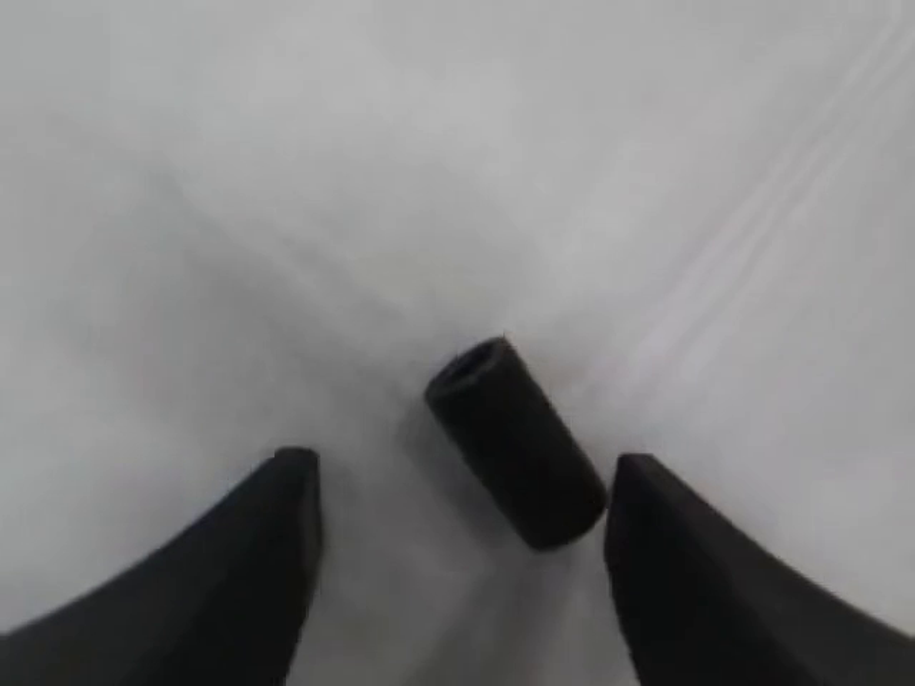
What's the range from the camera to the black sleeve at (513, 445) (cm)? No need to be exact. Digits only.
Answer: 11
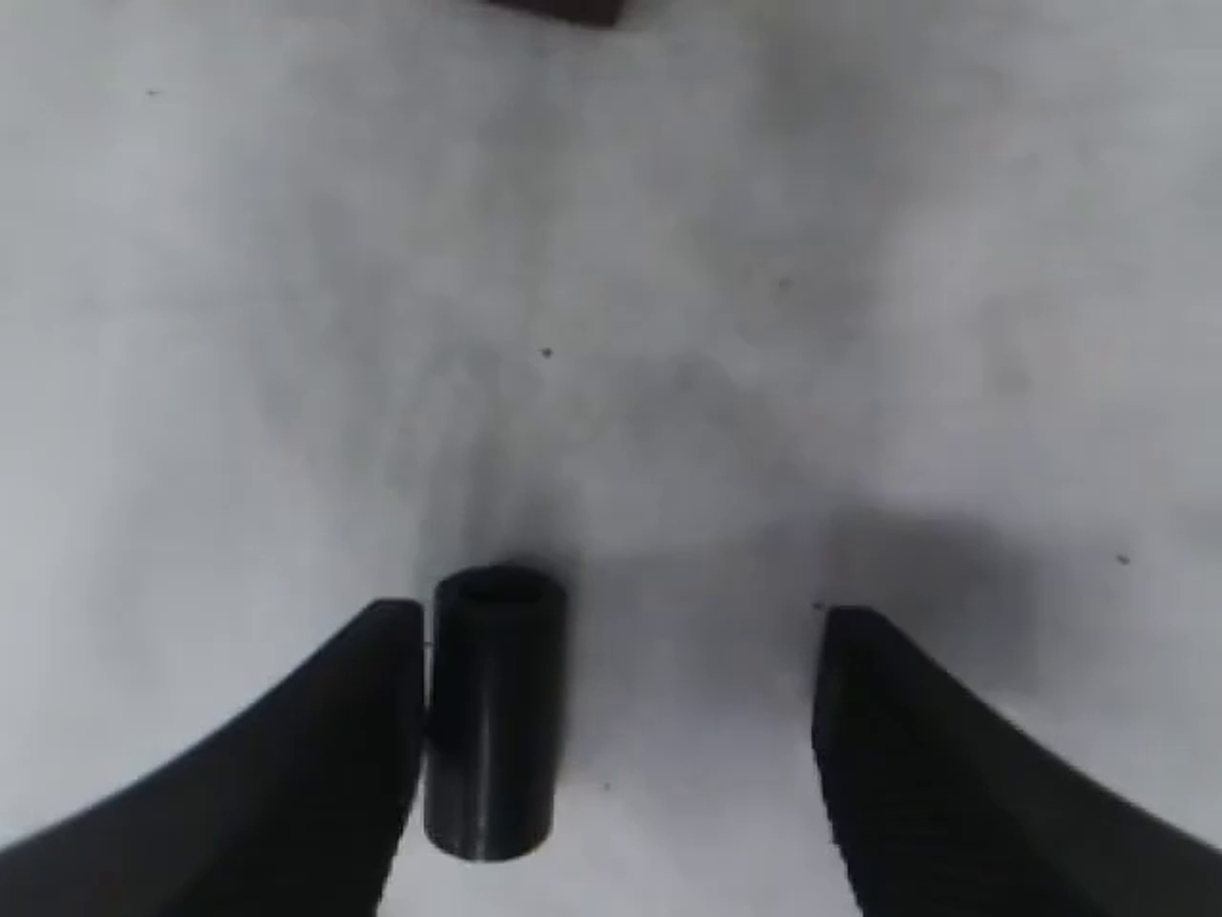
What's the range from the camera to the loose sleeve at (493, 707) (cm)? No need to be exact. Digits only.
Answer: 12
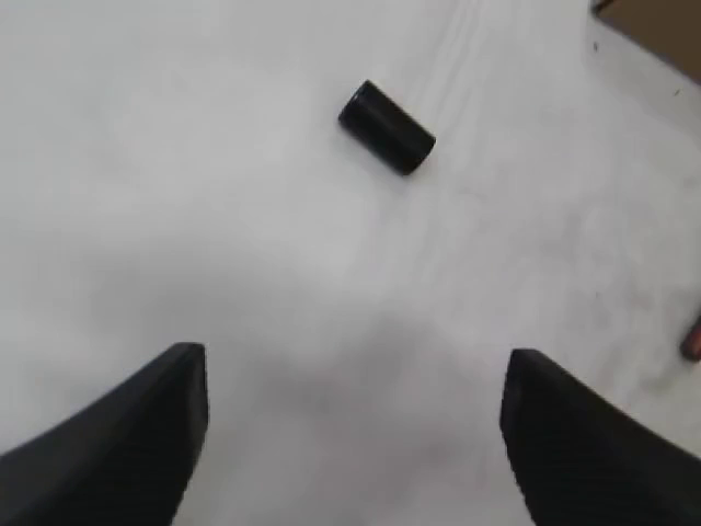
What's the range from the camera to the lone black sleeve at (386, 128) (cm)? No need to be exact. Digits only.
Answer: 19
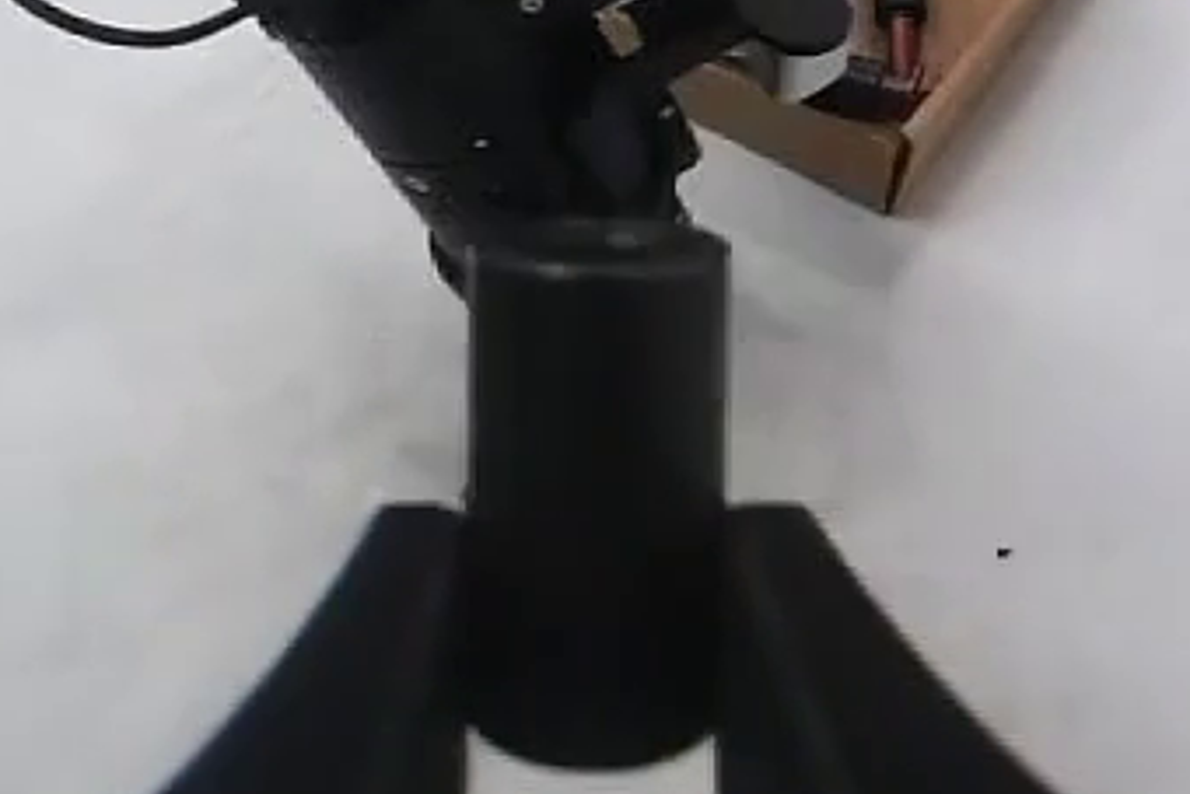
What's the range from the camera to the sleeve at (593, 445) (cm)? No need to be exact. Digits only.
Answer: 11
